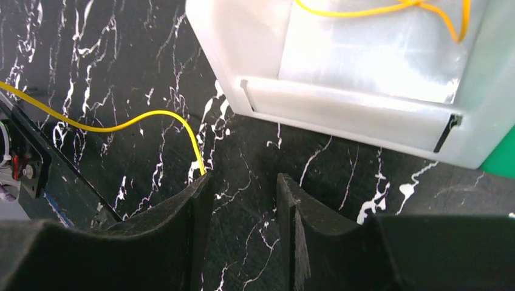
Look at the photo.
Operator: How far ahead of your fingertips is the white bin located at (339, 103), counting only the way the gripper faces, in m?
Robot: 0.008 meters from the fingertips.
Operator: Where does the white bin located at (339, 103) sit laterally compared with the fingertips, in m?
Robot: From here, 0.044 meters right.
